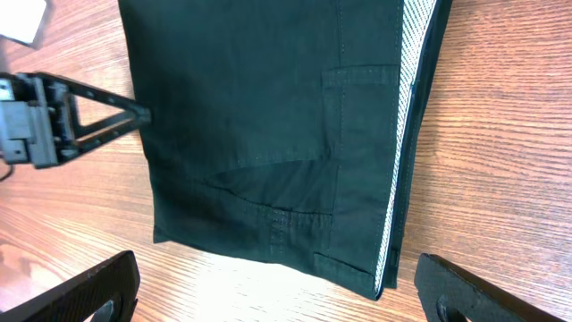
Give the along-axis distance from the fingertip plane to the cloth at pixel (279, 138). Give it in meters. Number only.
0.159
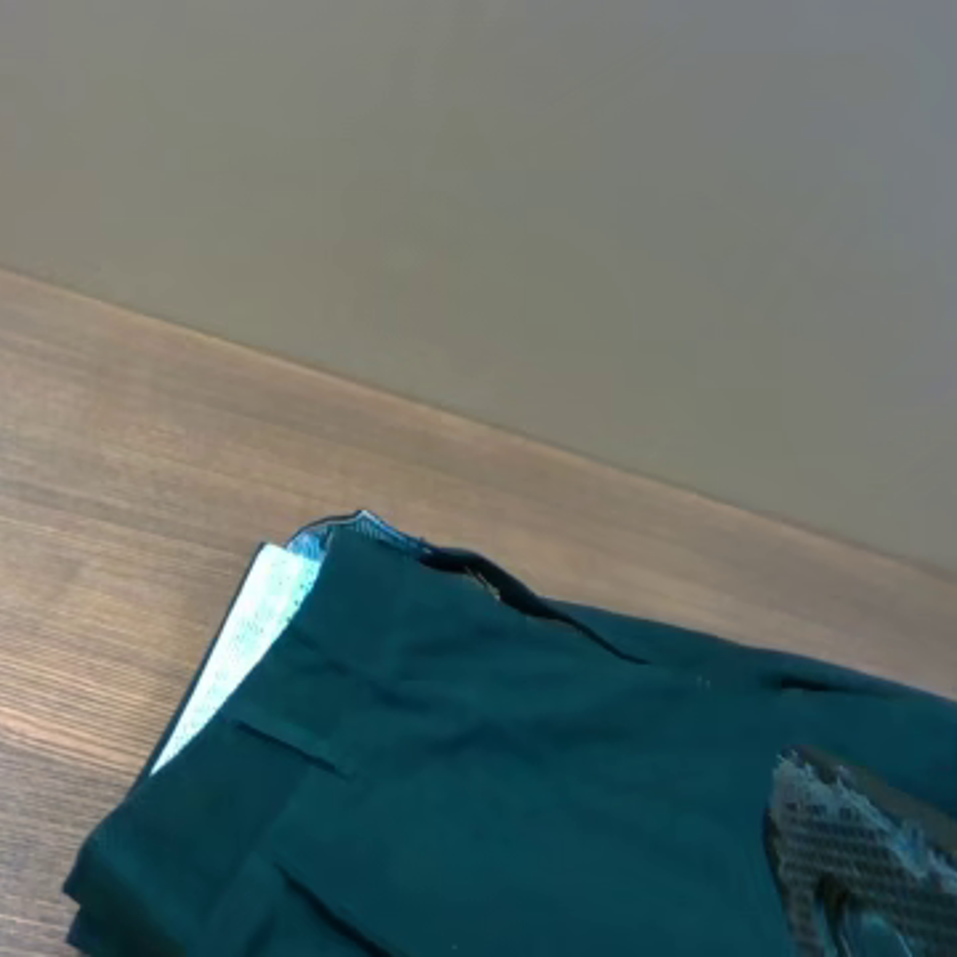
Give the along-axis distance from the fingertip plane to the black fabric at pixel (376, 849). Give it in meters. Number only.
0.128
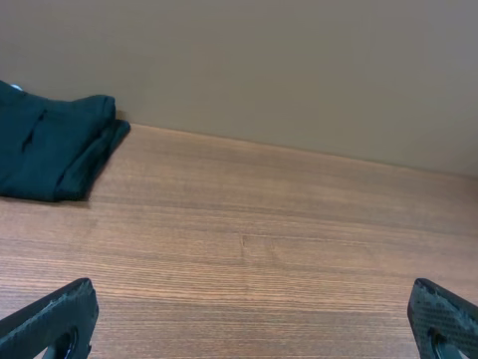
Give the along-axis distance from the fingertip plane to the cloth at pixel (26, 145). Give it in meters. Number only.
0.313
